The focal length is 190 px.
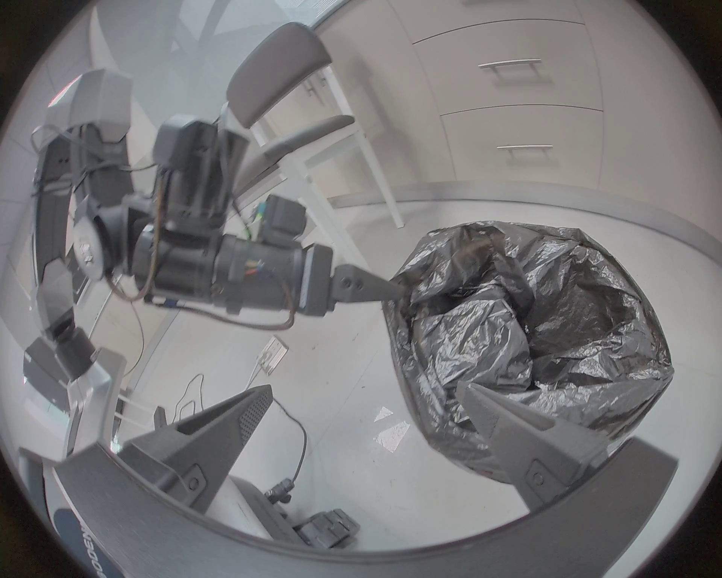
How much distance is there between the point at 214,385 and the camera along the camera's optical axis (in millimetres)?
657

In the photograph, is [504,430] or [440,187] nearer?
[504,430]

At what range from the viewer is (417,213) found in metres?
0.754

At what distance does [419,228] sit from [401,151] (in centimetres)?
29.1

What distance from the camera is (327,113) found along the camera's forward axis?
1.950 feet

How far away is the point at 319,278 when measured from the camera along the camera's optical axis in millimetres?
129

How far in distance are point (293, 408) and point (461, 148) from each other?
0.895m

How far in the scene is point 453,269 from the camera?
178 millimetres

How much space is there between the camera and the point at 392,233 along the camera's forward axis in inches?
29.40

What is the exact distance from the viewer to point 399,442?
307mm

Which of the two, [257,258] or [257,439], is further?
[257,439]

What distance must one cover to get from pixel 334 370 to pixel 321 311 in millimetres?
401

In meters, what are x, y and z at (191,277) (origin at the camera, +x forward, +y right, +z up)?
(0.105, -0.114, 0.007)

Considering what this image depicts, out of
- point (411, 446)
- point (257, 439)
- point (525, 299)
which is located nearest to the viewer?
point (525, 299)

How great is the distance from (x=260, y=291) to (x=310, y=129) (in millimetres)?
329

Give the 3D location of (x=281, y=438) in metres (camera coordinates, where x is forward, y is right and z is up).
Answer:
(0.405, -0.203, -0.384)

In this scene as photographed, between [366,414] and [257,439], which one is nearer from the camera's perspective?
[366,414]

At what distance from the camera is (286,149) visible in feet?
0.791

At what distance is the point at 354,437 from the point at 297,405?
0.611 ft

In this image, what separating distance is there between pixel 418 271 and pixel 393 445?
13.35 inches

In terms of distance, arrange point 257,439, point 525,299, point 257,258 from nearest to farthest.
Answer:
point 257,258 < point 525,299 < point 257,439

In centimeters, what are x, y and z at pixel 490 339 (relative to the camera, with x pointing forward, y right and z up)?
(12.8, 9.8, -3.8)

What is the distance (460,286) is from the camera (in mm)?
185
